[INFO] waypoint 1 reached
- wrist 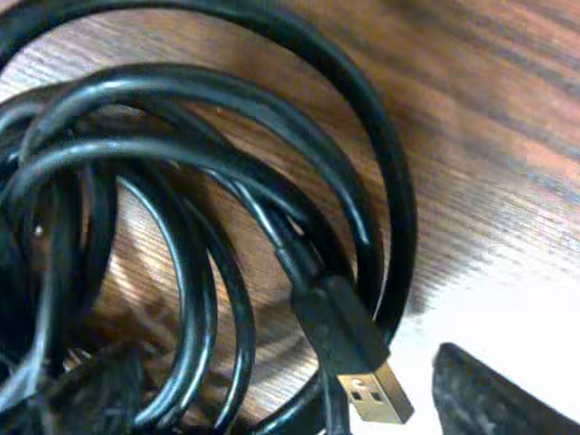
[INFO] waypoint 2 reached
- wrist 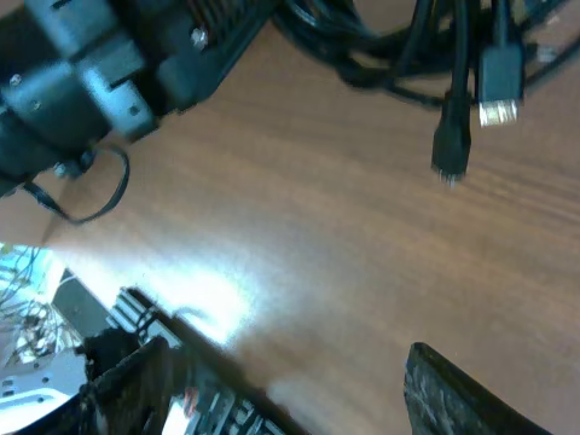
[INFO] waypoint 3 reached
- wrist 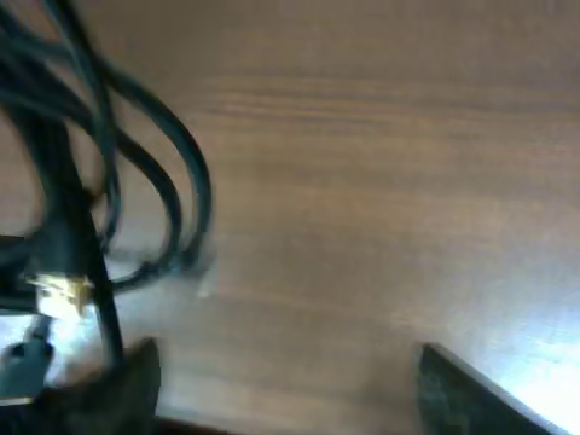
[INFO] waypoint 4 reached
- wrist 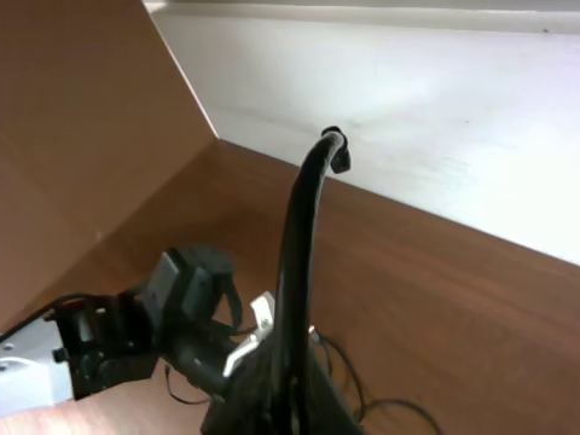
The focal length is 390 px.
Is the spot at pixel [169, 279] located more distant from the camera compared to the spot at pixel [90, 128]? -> No.
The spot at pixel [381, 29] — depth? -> Roughly 53.6 cm.
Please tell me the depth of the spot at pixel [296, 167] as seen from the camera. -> Roughly 95.8 cm.
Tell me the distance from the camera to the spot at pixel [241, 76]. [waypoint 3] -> Roughly 37.7 cm.
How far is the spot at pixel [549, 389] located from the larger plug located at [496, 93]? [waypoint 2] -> Roughly 30.0 cm.
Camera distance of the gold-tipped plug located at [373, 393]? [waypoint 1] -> Roughly 8.3 cm.
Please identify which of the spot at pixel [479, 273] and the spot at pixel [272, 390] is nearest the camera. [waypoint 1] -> The spot at pixel [479, 273].
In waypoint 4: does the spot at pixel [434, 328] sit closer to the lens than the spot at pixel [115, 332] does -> No.
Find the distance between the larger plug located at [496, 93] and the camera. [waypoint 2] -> Roughly 15.0 cm.
